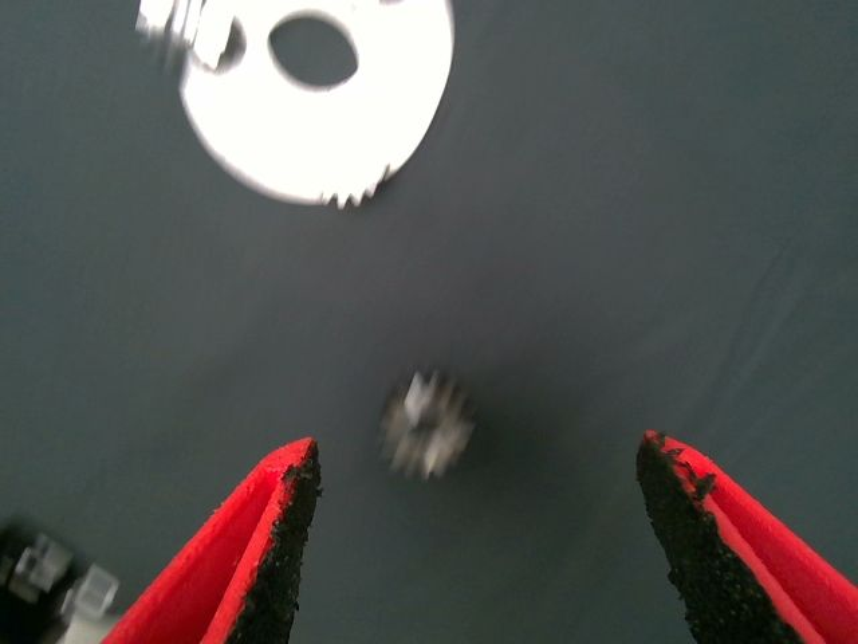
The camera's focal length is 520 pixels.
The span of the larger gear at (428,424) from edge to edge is 2.0 inches.
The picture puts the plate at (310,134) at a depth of 10.6 inches.
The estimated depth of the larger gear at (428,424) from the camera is 11.6 inches.
